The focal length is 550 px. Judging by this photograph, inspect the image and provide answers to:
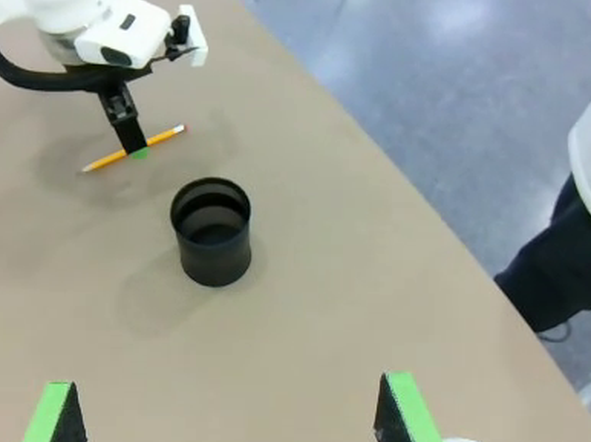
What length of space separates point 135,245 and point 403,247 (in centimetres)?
31.8

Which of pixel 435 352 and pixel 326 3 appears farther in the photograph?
pixel 326 3

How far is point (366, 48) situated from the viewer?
220.2 cm

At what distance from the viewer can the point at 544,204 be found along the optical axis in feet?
6.109

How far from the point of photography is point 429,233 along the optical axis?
667mm

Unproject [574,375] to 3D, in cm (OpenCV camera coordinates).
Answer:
(87.4, 46.2, 152.8)

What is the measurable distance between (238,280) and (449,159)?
1.482 m

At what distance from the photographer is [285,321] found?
0.600m

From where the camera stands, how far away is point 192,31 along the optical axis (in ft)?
1.815

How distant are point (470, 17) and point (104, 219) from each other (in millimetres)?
2211

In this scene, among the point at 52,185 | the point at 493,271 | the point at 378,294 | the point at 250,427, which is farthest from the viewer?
the point at 493,271

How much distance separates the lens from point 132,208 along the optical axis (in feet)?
2.173

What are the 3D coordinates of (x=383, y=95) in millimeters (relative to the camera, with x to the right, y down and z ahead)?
(342, -476, 2074)

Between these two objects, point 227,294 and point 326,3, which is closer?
point 227,294

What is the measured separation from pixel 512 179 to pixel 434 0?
39.49 inches

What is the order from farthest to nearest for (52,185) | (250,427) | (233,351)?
1. (52,185)
2. (233,351)
3. (250,427)

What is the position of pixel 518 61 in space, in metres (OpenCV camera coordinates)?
(0.986, -0.688, 2.241)

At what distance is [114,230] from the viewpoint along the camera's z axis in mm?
646

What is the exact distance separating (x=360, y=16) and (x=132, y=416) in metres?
2.129

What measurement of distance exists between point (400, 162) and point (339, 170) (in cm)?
125.9

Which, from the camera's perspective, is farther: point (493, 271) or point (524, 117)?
point (524, 117)

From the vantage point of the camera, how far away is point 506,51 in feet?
7.426

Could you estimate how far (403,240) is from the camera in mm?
660
